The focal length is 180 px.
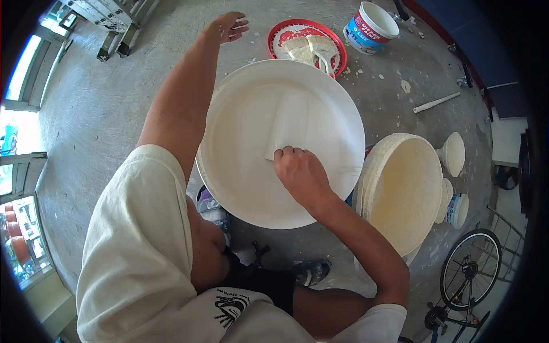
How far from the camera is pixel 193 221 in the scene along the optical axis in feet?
0.63

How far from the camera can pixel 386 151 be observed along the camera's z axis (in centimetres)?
28.3

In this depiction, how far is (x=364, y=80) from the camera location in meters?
0.55

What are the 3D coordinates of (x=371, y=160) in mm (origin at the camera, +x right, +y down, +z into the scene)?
(215, -25, 307)

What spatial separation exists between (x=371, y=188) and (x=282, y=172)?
6.90 inches

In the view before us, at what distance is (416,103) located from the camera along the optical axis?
0.57 meters

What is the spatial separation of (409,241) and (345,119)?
0.40 meters

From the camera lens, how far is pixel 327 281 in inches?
24.90

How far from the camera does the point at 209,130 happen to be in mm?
324

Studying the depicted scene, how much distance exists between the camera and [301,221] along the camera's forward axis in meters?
0.30

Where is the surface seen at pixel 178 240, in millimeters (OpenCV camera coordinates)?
(-73, 56, 128)

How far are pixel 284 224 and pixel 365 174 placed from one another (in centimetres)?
18.7

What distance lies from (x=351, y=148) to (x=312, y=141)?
88 millimetres

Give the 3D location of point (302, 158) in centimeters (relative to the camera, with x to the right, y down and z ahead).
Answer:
(5.9, -2.4, 26.9)

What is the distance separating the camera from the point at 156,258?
3.80 inches

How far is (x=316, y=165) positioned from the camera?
0.27 m
